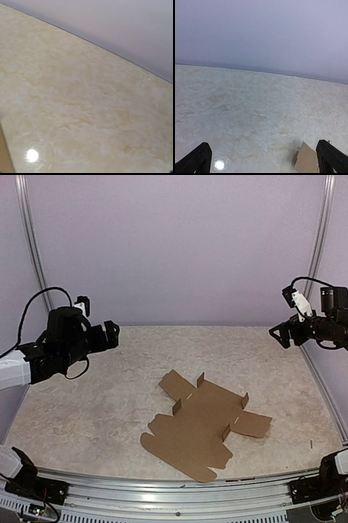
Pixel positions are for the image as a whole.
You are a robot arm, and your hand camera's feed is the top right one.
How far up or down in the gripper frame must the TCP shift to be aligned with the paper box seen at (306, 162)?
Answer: down: 25.3 cm
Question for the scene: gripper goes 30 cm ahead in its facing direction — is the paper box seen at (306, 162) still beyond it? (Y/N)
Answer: N
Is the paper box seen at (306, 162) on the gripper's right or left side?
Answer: right
